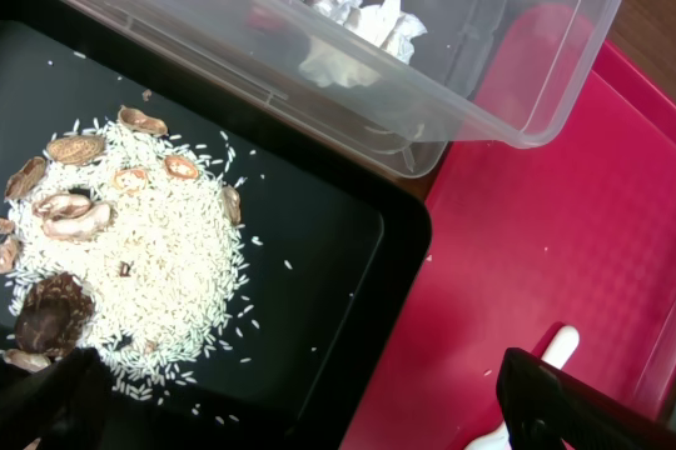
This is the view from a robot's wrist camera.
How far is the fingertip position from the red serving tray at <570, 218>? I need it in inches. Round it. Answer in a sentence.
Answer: The red serving tray at <570, 218> is located 12 in from the end effector's fingertips.
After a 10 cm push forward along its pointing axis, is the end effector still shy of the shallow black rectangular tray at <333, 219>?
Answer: Yep.
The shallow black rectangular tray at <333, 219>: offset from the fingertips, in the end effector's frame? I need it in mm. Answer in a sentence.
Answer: The TCP reaches the shallow black rectangular tray at <333, 219> after a tool-frame translation of 19 mm right, 38 mm down and 165 mm forward.
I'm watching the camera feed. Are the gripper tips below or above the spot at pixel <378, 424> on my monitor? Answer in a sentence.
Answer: In the picture, the gripper tips are above the spot at pixel <378, 424>.
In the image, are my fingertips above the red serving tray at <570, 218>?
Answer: Nope.
